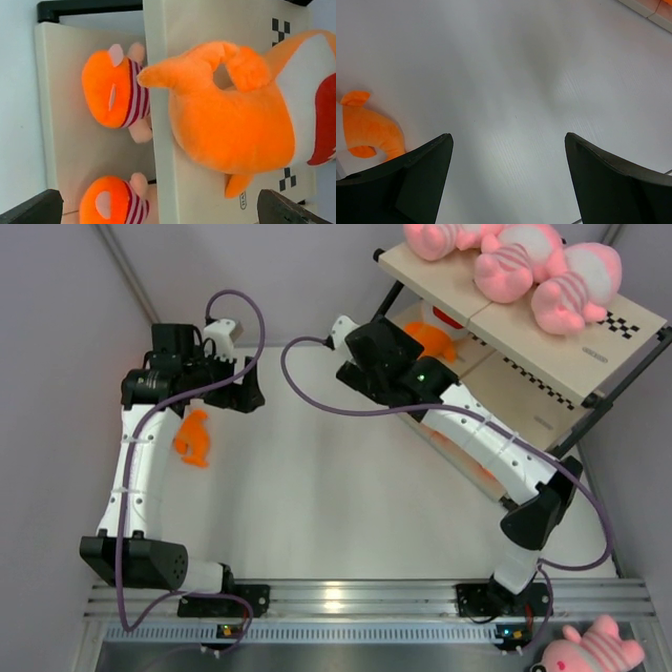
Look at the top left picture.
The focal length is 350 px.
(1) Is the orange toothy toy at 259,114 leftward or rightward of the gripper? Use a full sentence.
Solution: Relative to my fingers, the orange toothy toy at 259,114 is on my right.
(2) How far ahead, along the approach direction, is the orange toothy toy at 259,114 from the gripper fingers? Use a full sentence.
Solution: Counting only the direction the gripper points, the orange toothy toy at 259,114 is ahead of the jaw tips by 10 centimetres.
